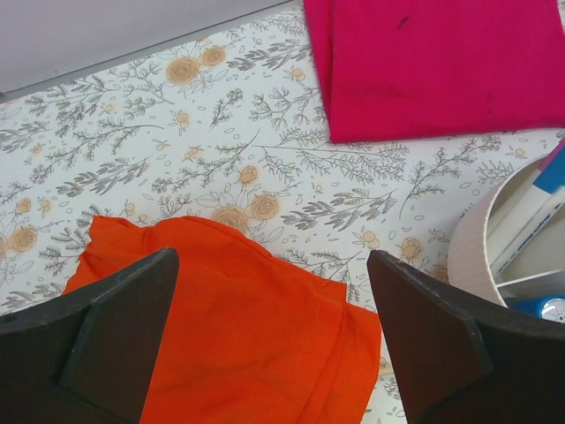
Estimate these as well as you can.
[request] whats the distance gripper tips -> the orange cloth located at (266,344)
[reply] 13.5 centimeters in a straight line.
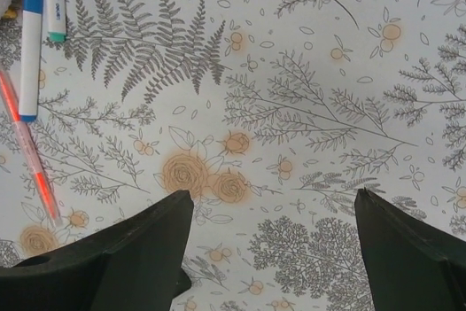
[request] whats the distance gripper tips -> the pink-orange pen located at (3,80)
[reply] 28.8 centimeters in a straight line.
